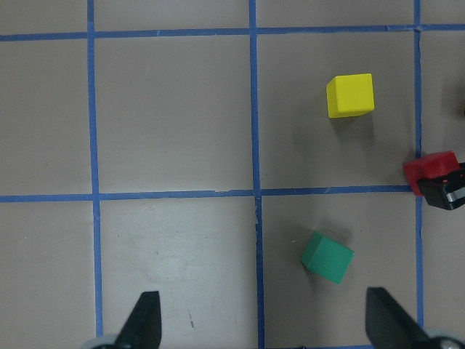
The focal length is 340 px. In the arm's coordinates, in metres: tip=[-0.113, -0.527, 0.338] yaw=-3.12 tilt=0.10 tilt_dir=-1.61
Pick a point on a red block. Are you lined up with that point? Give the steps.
Red block: at (434, 165)
Where the gripper would land: (241, 213)
Gap right in the picture ≈ 0.256 m
Gap up in the picture ≈ 0.068 m
Picture right, in the arm's axes = (cos(yaw), sin(yaw)) = (cos(-3.12), sin(-3.12)) = (-1.000, -0.022)
Picture up, in the arm's axes = (-sin(yaw), cos(yaw)) = (0.022, -1.000)
Move = gap right * picture right + gap up * picture up = 0.256 * (-1.000, -0.022) + 0.068 * (0.022, -1.000) = (-0.255, -0.074) m
Goal = tip + move = (-0.113, -0.527) + (-0.255, -0.074) = (-0.368, -0.601) m
Length of the move = sqrt((-0.255)^2 + (-0.074)^2) = 0.266 m
Lined up (within 0.02 m)? 0.266 >= 0.02, so no
